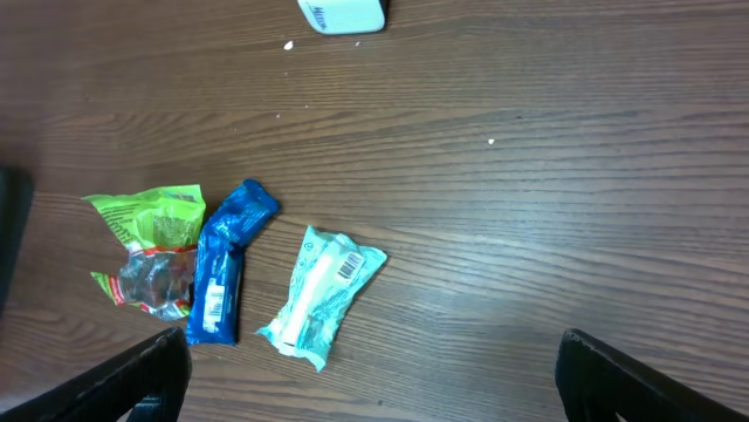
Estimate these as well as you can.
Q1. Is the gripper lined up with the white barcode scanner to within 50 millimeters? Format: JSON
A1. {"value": false}

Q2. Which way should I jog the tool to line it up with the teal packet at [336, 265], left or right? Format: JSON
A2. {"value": "left"}

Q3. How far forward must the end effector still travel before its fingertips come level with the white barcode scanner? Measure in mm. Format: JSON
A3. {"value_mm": 391}

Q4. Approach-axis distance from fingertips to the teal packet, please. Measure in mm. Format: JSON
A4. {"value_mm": 222}

